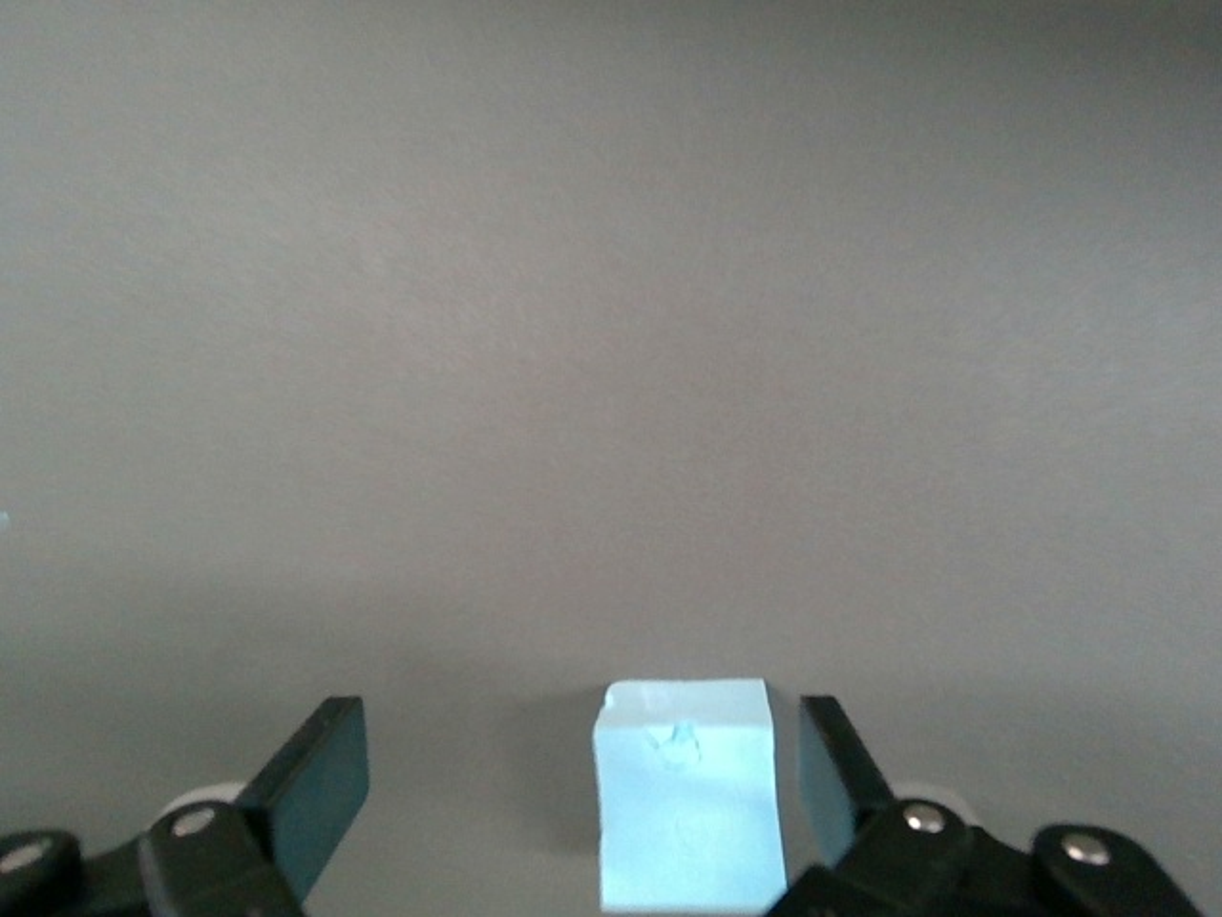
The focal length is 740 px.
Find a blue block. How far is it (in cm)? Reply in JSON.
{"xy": [688, 793], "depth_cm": 23.2}
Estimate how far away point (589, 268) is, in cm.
30.4
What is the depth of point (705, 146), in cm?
30.0
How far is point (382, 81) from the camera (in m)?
0.31
